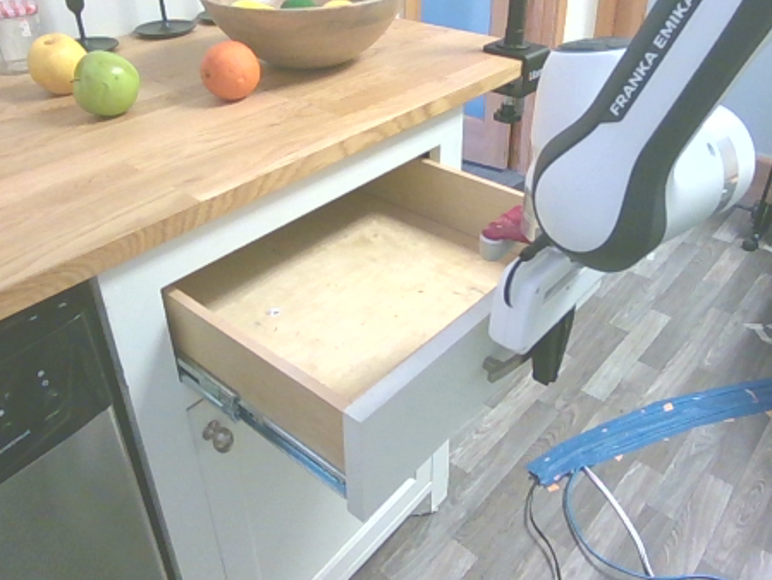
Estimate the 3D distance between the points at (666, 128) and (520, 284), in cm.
19.9
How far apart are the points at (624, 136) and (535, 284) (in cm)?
17.8
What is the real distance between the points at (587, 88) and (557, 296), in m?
0.191
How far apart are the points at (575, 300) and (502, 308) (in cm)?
10.6
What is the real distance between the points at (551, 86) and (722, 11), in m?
0.176
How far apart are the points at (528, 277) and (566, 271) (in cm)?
6.8
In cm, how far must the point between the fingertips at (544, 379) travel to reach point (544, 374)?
1.7
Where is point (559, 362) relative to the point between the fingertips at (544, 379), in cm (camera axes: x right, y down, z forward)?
1.2, -2.1, -1.4
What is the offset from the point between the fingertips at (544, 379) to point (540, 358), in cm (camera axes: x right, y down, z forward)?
-0.9, -2.6, -2.3
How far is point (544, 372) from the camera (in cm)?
67.7
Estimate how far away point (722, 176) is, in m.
0.460
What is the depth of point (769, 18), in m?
0.356
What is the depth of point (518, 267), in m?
0.557
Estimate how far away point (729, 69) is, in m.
0.373
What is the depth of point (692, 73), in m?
0.387
